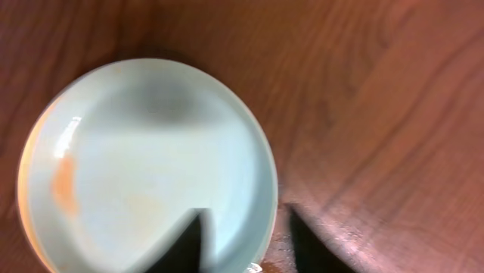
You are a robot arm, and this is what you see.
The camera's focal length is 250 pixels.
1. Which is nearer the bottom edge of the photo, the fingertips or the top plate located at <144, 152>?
the fingertips
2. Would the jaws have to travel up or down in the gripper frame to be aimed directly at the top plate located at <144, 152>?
down
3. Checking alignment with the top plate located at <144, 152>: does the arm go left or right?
left
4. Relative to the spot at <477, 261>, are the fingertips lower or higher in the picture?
higher
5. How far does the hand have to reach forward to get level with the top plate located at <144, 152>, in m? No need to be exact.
0.11 m
